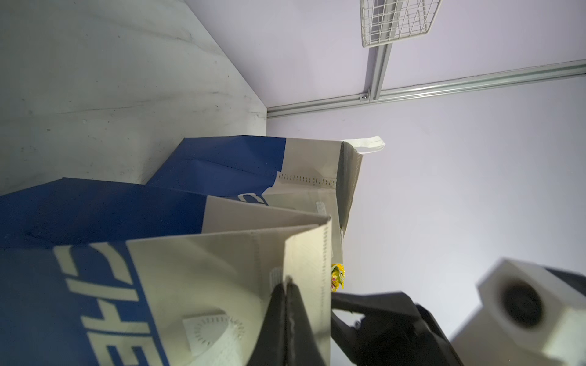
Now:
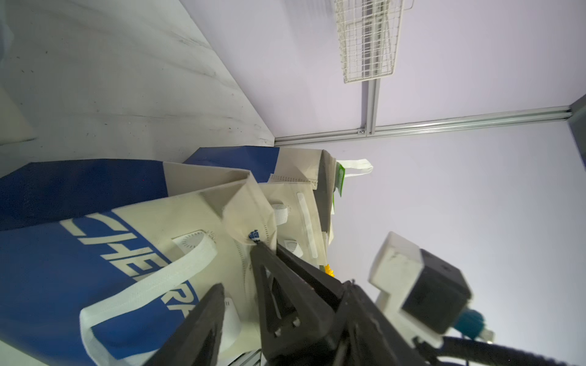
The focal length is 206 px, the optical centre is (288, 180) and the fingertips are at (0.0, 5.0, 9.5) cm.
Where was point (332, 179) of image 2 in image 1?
[354, 175]
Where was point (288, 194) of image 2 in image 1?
[304, 202]
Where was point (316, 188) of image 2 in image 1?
[335, 188]
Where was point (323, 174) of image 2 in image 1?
[342, 170]
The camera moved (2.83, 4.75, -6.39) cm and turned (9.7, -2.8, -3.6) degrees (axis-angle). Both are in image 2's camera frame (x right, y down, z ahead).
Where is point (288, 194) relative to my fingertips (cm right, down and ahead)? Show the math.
Same point in image 1: (304, 202)
Lens distortion: small
With the camera's turn undone = (304, 202) rotated by (-9.7, 2.8, 3.6) degrees = (312, 240)
Shift in y = 240 − 194 = 46 px
Pixels from centre = 240 − 180 = 60 px
Depth = (focal length × move down − pixels from centre × move ahead) ÷ shift = (206 × 4.75 − 60 × (-6.39)) ÷ 46 = (978.5 − (-383.4)) ÷ 46 = 1361.9 ÷ 46 = 29.6 cm
Right of the camera ≈ 0.0 cm
Down from the camera ≈ 1.8 cm
Offset = (right, down, depth) − fingertips = (0.0, 1.8, 29.6) − (0.0, 5.0, 9.5) = (0.0, -3.2, 20.1) cm
Is that point where the fingertips would close? no
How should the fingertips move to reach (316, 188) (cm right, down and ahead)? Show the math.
Same point in image 1: (335, 188)
Lens distortion: small
With the camera's turn undone = (335, 188) rotated by (-9.7, 2.8, 3.6) degrees = (345, 227)
Shift in y = 227 − 188 = 39 px
Pixels from centre = 227 − 180 = 47 px
Depth = (focal length × move down − pixels from centre × move ahead) ÷ shift = (206 × 4.75 − 47 × (-6.39)) ÷ 39 = (978.5 − (-300.33)) ÷ 39 = 1278.83 ÷ 39 = 32.8 cm
Right of the camera = (x − centre x) × depth ÷ focal length = (316 − 288) × 32.8 ÷ 206 = 4.5 cm
Down from the camera = (y − centre y) × depth ÷ focal length = (188 − 180) × 32.8 ÷ 206 = 1.3 cm
Offset = (right, down, depth) − fingertips = (4.5, 1.3, 32.8) − (0.0, 5.0, 9.5) = (4.5, -3.7, 23.3) cm
Is that point where the fingertips would close? no
